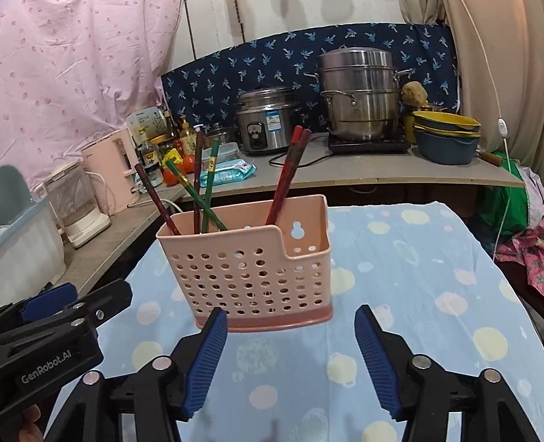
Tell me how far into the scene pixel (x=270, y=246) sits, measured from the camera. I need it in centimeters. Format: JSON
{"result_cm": 25.3}

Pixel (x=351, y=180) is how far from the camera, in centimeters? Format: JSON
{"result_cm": 64.7}

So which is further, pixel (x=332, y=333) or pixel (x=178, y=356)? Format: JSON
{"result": "pixel (x=332, y=333)"}

